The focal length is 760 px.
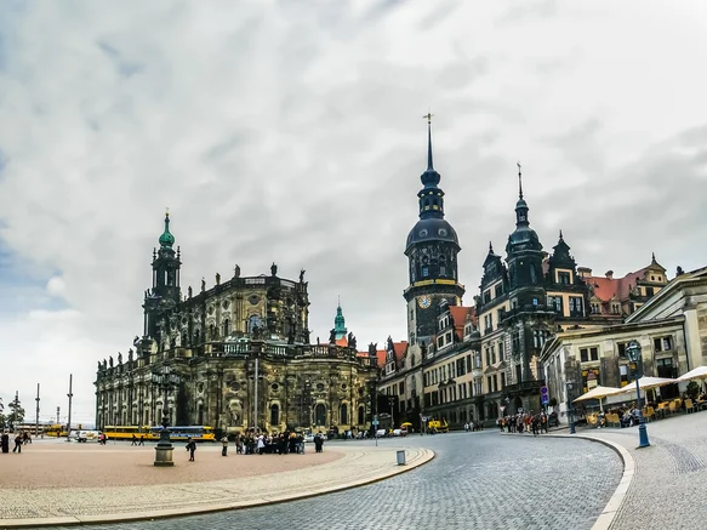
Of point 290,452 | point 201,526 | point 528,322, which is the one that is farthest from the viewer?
point 528,322

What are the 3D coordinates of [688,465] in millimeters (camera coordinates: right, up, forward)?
(7737, -4625, 17541)

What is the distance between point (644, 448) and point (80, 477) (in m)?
19.1

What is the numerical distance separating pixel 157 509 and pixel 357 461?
62.2 feet

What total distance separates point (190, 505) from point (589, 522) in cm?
991

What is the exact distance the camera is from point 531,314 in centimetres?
7067

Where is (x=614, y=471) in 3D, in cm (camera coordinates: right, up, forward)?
(676, -535, 1968)

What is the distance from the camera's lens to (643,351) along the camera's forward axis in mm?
49079

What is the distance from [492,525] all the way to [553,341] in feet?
151

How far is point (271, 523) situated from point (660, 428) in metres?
21.4

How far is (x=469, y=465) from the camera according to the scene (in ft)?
88.8

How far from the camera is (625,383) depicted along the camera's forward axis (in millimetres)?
49704

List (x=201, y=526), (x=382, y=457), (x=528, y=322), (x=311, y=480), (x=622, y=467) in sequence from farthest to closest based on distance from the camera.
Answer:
(x=528, y=322)
(x=382, y=457)
(x=311, y=480)
(x=622, y=467)
(x=201, y=526)

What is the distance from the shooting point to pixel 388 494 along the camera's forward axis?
802 inches

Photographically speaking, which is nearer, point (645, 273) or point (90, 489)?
point (90, 489)

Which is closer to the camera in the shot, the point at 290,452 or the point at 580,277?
the point at 290,452

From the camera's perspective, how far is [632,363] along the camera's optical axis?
27.2m

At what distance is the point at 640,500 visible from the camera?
1382 cm

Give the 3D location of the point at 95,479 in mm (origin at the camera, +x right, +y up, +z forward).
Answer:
(-8810, -7321, 25898)

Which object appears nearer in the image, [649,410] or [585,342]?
[649,410]

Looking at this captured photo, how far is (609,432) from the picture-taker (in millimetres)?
35709

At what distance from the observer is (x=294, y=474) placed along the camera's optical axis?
93.7ft

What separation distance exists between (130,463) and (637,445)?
23.4 m
